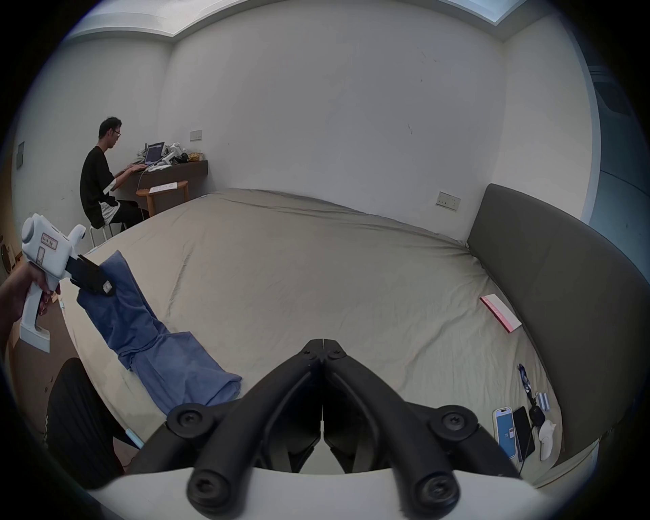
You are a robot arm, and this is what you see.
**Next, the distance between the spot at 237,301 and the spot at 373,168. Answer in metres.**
approximately 1.158 meters

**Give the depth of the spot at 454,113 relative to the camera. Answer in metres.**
approximately 0.827 meters

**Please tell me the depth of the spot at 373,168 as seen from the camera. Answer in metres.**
approximately 1.172 meters

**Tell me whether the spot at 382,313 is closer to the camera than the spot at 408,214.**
yes

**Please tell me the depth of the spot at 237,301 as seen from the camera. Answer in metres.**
approximately 0.473 meters

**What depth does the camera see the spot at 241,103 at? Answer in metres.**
approximately 1.088 meters

